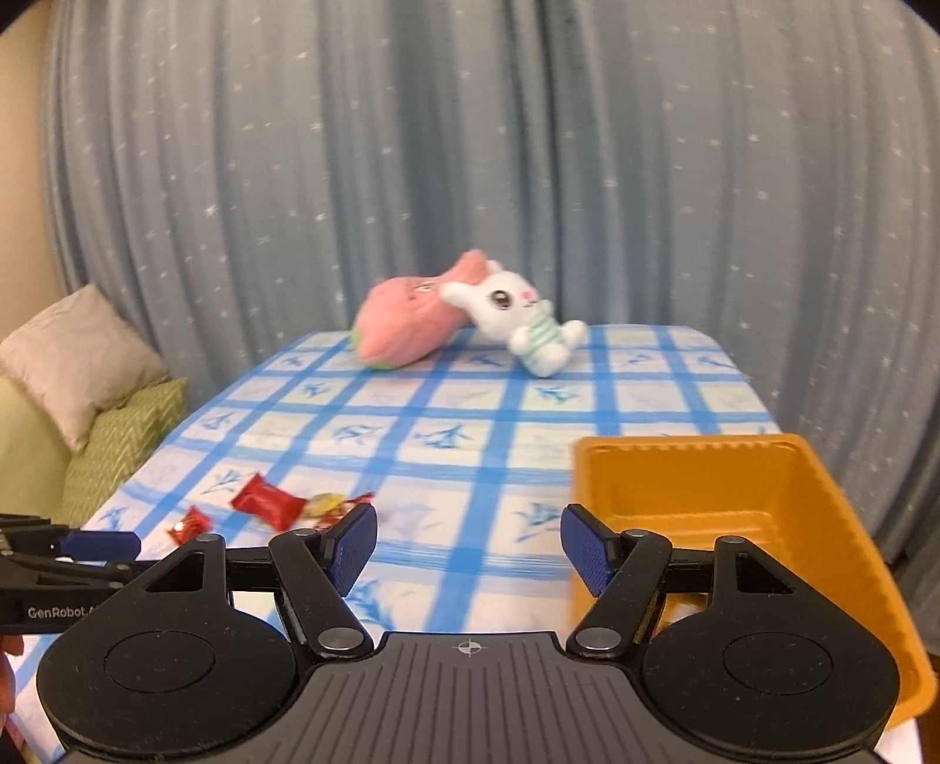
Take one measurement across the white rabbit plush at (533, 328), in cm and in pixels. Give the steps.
Real size ~ 14.9 cm
Opposite edges: (478, 284), (570, 357)
Size in pixels = sqrt((570 - 478)**2 + (357 - 284)**2) = 117 px
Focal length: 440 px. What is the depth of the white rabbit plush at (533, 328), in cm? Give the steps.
Distance from the camera = focal length * real size / size in pixels = 440 * 14.9 / 117 = 56.0 cm
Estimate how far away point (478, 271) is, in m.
0.567
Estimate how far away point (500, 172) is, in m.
0.648
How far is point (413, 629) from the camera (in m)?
0.270
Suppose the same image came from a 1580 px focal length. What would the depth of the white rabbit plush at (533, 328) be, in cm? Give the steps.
Distance from the camera = focal length * real size / size in pixels = 1580 * 14.9 / 117 = 201.2 cm
